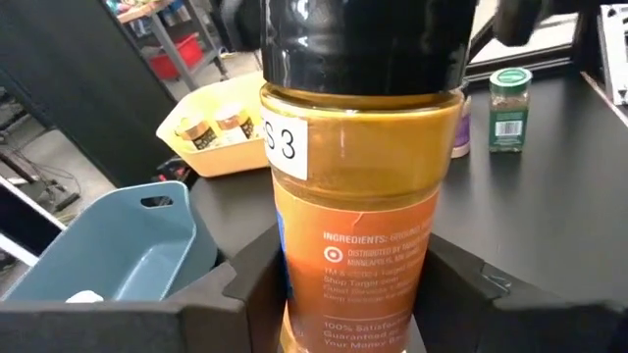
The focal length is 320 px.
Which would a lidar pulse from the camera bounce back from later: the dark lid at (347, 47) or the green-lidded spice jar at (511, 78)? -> the green-lidded spice jar
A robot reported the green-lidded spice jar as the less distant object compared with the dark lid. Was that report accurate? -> no
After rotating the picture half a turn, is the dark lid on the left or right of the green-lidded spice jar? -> right
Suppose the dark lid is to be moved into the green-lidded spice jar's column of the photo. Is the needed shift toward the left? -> no
